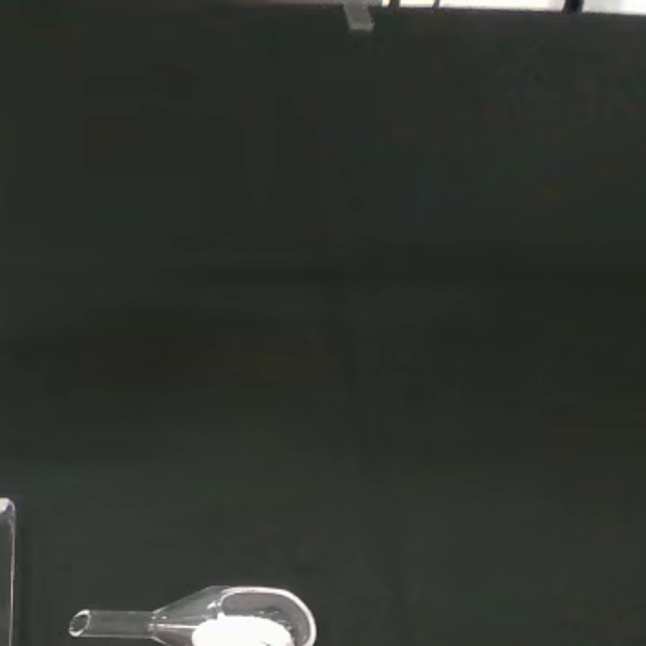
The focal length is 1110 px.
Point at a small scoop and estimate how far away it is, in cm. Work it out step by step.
Location: (227, 626)
Opposite edges: (70, 627), (315, 627)
Size in pixels = 315 - 70 = 245 px
Physical size ≈ 10.8 cm
Depth = focal length · physical size / size in pixels = 1110 · 10.8 / 245 = 48.9 cm
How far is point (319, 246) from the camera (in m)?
0.689
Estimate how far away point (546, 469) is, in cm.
58.1
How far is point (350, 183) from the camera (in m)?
0.736
